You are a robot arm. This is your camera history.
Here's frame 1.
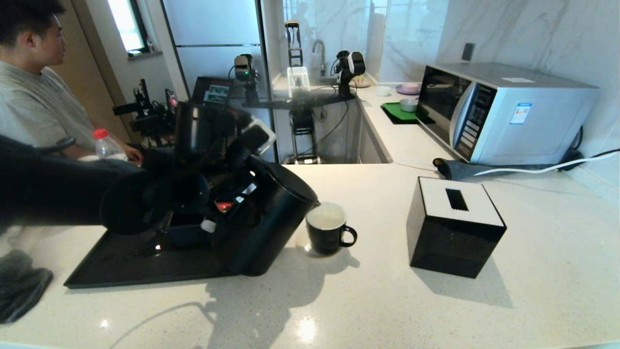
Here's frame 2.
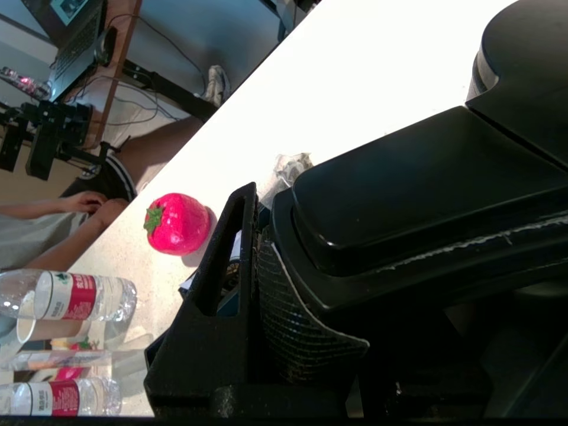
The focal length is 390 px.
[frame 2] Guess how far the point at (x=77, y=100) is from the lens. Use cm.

109.1

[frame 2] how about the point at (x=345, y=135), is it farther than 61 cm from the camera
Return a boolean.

false

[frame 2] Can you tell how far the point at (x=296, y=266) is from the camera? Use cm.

8.0

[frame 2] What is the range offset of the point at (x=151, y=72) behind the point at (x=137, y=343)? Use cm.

75.5

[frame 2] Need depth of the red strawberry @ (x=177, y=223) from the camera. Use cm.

43.8

